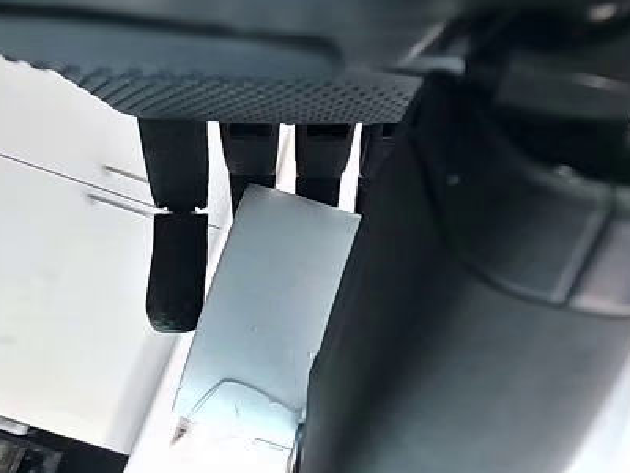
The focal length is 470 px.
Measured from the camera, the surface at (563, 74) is four centimetres away.
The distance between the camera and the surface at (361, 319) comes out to six centimetres.
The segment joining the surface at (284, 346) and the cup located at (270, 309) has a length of one centimetre.
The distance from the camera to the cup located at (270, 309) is twelve centimetres.
